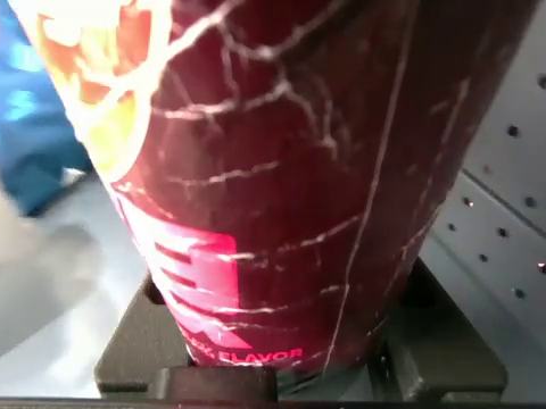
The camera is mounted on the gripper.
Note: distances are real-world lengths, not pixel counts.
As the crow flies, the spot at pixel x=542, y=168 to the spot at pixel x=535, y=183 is 1 cm.
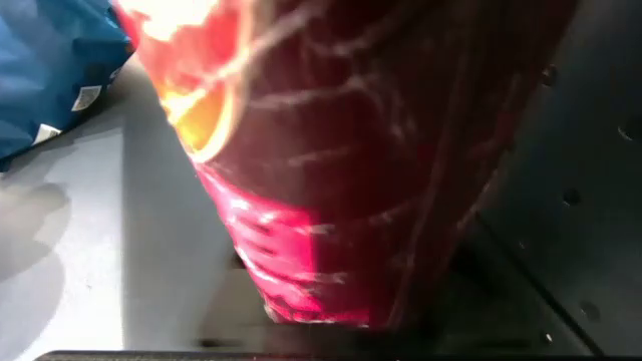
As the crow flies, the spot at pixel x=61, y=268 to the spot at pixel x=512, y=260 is 24 cm.
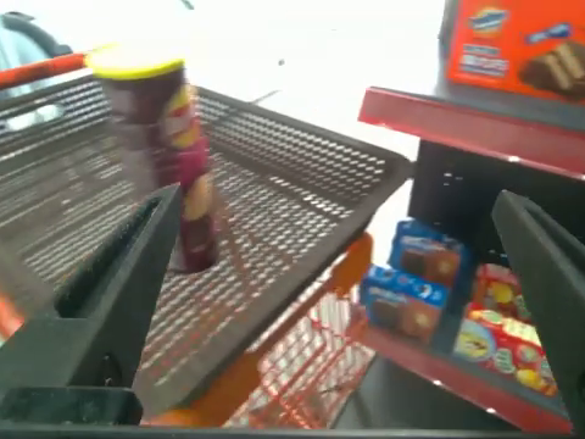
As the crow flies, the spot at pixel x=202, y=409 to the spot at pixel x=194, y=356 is 4 cm.
